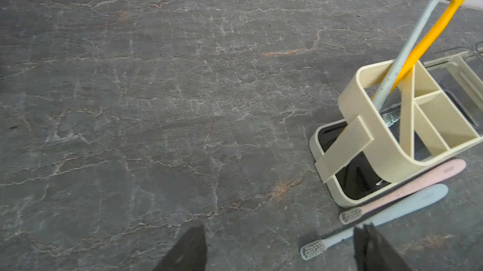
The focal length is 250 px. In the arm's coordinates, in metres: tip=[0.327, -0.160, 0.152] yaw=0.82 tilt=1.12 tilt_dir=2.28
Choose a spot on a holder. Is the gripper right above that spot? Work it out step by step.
Holder: at (380, 149)
Going straight down, the gripper lands at: (238, 270)
Gap right in the picture ≈ 0.084 m
Gap up in the picture ≈ 0.063 m
Picture right, in the arm's axes = (cos(yaw), sin(yaw)) = (cos(0.82), sin(0.82)) = (0.682, 0.731)
Picture up, in the arm's axes = (-sin(yaw), cos(yaw)) = (-0.731, 0.682)
Move = gap right · picture right + gap up · picture up = 0.084 · (0.682, 0.731) + 0.063 · (-0.731, 0.682) = (0.011, 0.104) m
Goal = tip + move = (0.327, -0.160) + (0.011, 0.104) = (0.338, -0.056) m
Distance to move = √(0.011² + 0.104²) = 0.105 m
Lined up (within 0.02 m)? 0.105 ≥ 0.02, so no
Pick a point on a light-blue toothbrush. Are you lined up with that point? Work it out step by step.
Light-blue toothbrush: at (415, 35)
Going straight down, the gripper lands at: (238, 270)
Gap right in the picture ≈ 0.109 m
Gap up in the picture ≈ 0.136 m
Picture right, in the arm's axes = (cos(yaw), sin(yaw)) = (cos(0.82), sin(0.82)) = (0.682, 0.731)
Picture up, in the arm's axes = (-sin(yaw), cos(yaw)) = (-0.731, 0.682)
Move = gap right · picture right + gap up · picture up = 0.109 · (0.682, 0.731) + 0.136 · (-0.731, 0.682) = (-0.025, 0.172) m
Goal = tip + move = (0.327, -0.160) + (-0.025, 0.172) = (0.302, 0.012) m
Distance to move = √((-0.025)² + 0.172²) = 0.174 m
Lined up (within 0.02 m)? 0.174 ≥ 0.02, so no
